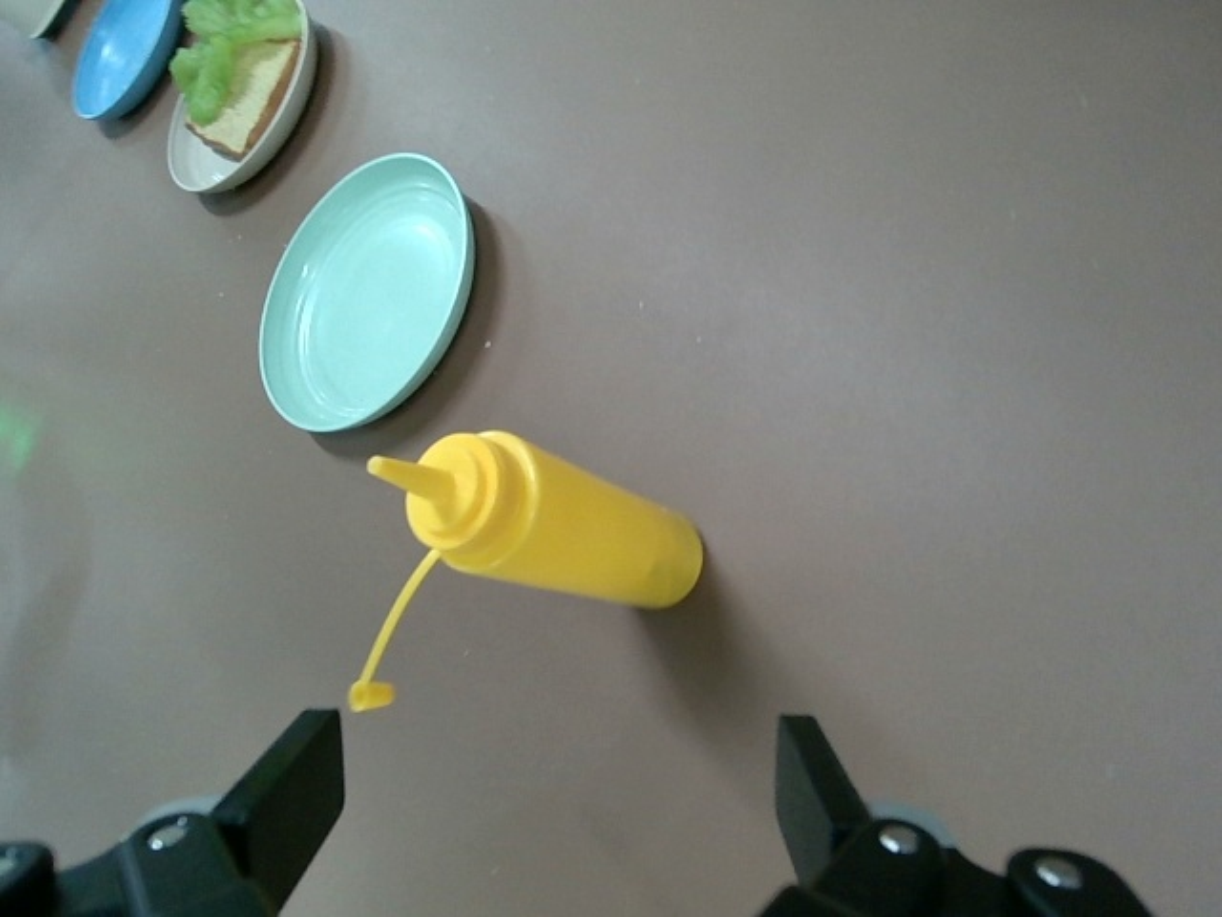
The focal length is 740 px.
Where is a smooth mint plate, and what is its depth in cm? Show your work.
Location: (371, 285)
Edges: (302, 428), (434, 163)
Apparent size = √((434 - 302)² + (428 - 163)²) = 296 px
True size ≈ 19.6 cm
Distance from the camera = focal length · true size / apparent size = 740 · 19.6 / 296 = 49.0 cm
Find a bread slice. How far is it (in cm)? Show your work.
Location: (264, 65)
Edges: (211, 146), (287, 41)
Apparent size = √((287 - 211)² + (146 - 41)²) = 130 px
True size ≈ 11.6 cm
Distance from the camera = focal length · true size / apparent size = 740 · 11.6 / 130 = 66.0 cm
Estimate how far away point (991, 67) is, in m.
0.332
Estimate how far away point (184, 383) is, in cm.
62.8
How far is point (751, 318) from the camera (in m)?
0.362
